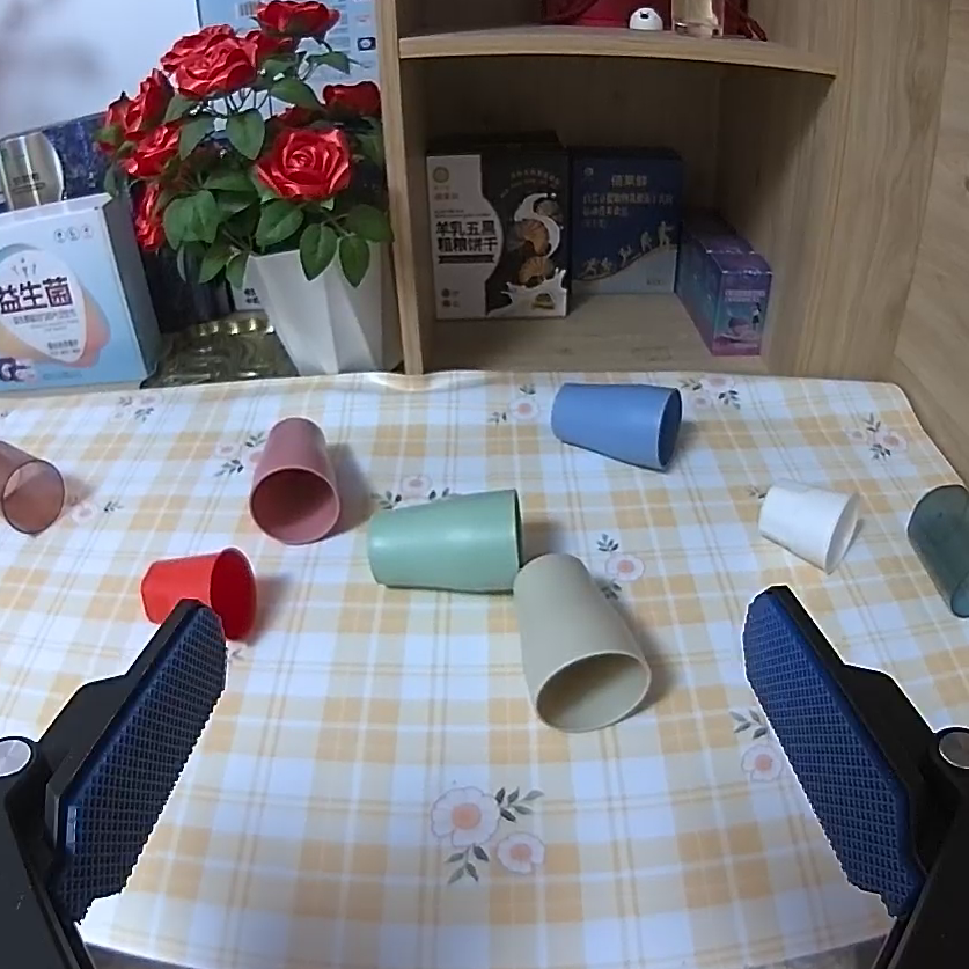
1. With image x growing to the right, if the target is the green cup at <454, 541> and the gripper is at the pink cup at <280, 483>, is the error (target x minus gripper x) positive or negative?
positive
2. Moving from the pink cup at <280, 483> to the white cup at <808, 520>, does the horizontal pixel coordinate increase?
yes
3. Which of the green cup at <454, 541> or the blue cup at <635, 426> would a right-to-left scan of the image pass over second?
the green cup
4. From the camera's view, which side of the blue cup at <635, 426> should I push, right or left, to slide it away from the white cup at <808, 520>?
right
